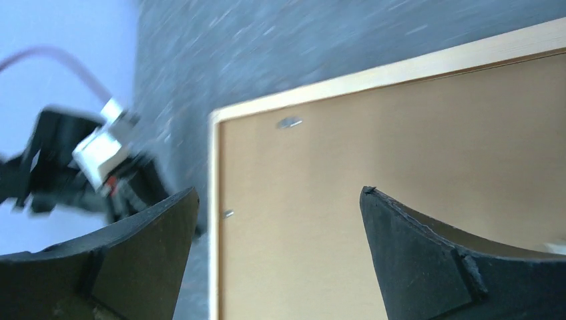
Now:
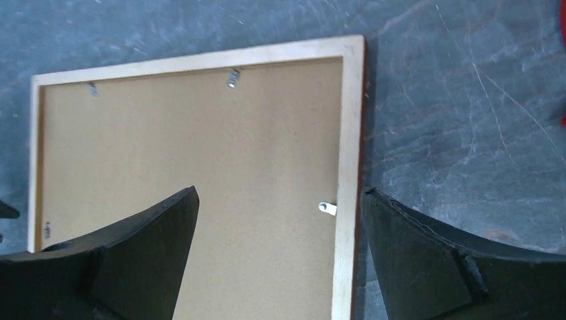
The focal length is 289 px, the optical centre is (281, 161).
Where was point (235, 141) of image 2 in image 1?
hidden
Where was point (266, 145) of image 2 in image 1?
hidden
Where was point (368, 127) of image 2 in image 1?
out of view
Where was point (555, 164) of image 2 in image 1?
out of view
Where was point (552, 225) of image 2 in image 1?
out of view
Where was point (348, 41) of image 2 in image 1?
out of view
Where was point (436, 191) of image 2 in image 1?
out of view
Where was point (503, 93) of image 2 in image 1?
out of view
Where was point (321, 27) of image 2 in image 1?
out of view
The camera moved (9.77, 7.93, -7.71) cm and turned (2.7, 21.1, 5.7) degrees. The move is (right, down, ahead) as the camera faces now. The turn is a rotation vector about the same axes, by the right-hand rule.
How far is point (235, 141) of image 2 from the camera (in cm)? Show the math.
In image 1: hidden, so can't triangulate
Depth by eye ≈ 28.0 cm
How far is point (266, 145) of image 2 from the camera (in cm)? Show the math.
In image 1: hidden, so can't triangulate
Depth by eye ≈ 26.6 cm
